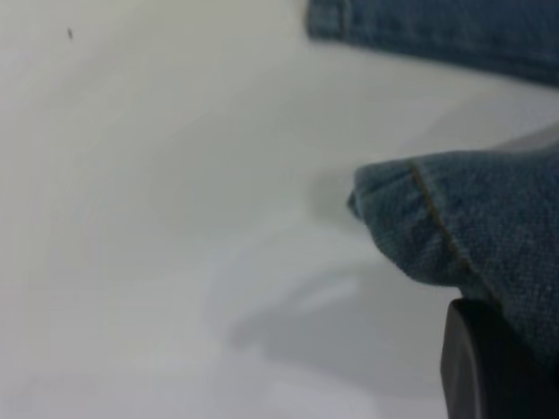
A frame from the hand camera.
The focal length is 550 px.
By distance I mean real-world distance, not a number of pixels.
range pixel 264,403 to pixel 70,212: 0.131 m
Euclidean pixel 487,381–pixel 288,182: 0.155 m
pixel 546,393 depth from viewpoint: 0.091 m
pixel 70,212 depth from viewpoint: 0.270 m
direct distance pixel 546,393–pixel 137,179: 0.208 m
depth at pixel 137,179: 0.261 m
